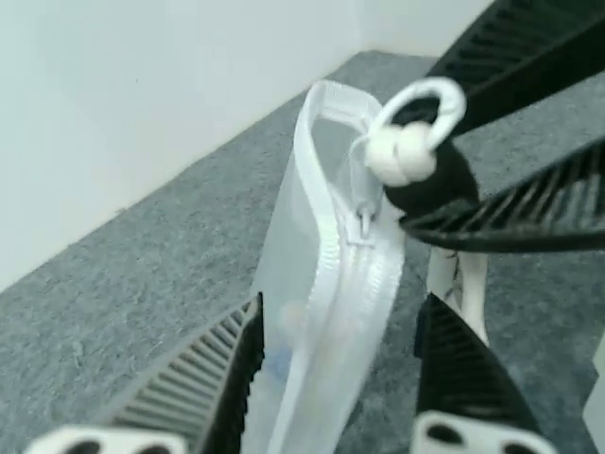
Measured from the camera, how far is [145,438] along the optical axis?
0.070 metres

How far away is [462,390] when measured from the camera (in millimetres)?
83

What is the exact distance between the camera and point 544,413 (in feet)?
0.795

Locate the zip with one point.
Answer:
(350, 313)

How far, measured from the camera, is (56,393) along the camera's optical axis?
32.0 cm

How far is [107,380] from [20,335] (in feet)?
0.395

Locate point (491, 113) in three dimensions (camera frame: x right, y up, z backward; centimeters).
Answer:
(4.2, 2.6, -9.5)

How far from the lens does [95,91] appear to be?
1.511ft

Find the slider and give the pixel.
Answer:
(364, 222)

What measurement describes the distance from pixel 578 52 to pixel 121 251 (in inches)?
16.24

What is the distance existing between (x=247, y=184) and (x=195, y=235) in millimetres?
81

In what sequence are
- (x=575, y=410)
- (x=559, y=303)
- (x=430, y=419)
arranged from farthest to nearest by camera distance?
(x=559, y=303), (x=575, y=410), (x=430, y=419)

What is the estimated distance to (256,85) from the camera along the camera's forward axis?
619 millimetres

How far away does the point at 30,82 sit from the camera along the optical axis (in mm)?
413

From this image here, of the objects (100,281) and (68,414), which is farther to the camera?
(100,281)

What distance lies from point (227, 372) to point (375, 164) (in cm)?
5.4

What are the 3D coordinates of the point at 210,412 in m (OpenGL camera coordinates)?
(-0.017, -0.034, -0.079)

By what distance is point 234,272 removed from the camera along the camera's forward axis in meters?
0.366

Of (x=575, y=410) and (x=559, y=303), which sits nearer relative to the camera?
(x=575, y=410)
